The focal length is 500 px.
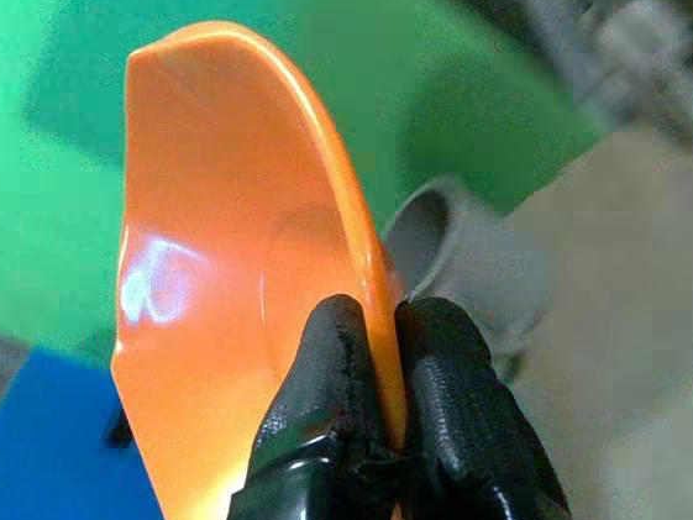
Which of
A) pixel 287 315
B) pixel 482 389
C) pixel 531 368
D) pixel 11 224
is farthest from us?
pixel 11 224

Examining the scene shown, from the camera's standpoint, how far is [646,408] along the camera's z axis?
220 millimetres

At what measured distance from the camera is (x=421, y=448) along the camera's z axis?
6.2cm

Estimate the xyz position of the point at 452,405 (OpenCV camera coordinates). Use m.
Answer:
(0.013, 0.018, 0.062)

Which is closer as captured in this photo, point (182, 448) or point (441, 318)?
point (441, 318)

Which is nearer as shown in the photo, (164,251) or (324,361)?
(324,361)

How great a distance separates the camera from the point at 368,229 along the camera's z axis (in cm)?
7.5

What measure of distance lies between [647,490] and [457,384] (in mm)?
194

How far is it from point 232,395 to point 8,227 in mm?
358

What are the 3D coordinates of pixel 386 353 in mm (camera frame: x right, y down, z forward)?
(6, 14, 71)

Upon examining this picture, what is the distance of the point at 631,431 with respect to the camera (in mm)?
221

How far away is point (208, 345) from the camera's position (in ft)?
0.647

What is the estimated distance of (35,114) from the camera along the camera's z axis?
0.335 m

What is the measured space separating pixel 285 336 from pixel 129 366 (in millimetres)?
78

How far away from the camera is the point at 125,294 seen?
0.208m

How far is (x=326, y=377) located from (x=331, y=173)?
31mm

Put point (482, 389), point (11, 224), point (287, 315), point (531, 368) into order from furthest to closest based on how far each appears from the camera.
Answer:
1. point (11, 224)
2. point (531, 368)
3. point (287, 315)
4. point (482, 389)

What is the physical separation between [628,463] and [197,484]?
18.2 centimetres

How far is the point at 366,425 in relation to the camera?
6.2 centimetres

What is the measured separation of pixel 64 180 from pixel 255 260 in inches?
11.00

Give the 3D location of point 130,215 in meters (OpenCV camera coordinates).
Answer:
(-0.083, -0.017, 0.188)

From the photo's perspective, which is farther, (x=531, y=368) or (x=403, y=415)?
(x=531, y=368)

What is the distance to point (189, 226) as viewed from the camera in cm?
18.8
